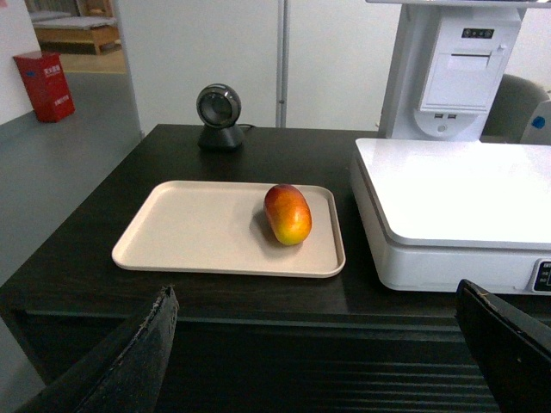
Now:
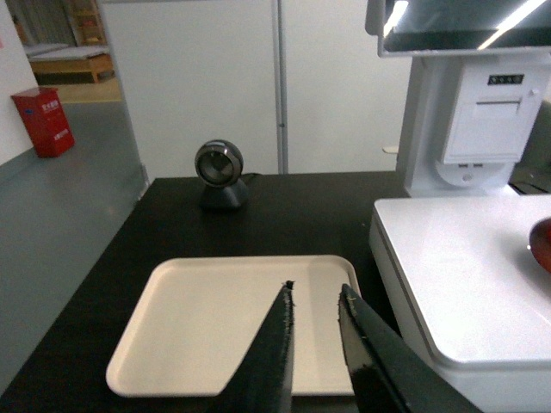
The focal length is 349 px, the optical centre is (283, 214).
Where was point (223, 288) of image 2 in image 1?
[216, 205]
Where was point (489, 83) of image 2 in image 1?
[463, 36]
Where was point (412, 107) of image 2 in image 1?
[397, 60]
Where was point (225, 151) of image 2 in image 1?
[225, 94]
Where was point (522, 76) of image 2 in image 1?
[492, 31]
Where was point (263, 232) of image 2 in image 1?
[256, 168]
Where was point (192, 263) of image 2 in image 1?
[189, 185]
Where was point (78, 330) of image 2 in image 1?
[87, 227]
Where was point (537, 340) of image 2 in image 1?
[474, 229]
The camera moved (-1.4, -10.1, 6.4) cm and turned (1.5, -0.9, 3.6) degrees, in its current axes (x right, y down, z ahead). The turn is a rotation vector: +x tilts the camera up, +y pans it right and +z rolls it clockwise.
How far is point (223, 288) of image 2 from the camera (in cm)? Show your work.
Same point in image 1: (216, 205)
Lens distortion: small
With the camera's turn undone = (216, 205) rotated by (-1.5, 0.9, -3.6) degrees = (222, 218)
Disparity in y = 218 - 288 = -70 px
Pixels from centre = 218 - 214 = 4 px
Depth = (focal length · move down - pixels from centre · move ahead) / disparity = (349 · (-10.1) - 4 · 6.4) / (-70) = (-3524.9 - 25.6) / (-70) = -3550.5 / (-70) = 50.7 cm
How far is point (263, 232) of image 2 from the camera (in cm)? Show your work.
Same point in image 1: (256, 168)
Lens distortion: small
With the camera's turn undone = (256, 168) rotated by (-1.5, 0.9, -3.6) degrees = (259, 179)
Disparity in y = 179 - 232 = -53 px
Pixels from centre = 179 - 214 = -35 px
Depth = (focal length · move down - pixels from centre · move ahead) / disparity = (349 · (-10.1) - (-35) · 6.4) / (-53) = (-3524.9 - (-224)) / (-53) = -3300.9 / (-53) = 62.3 cm
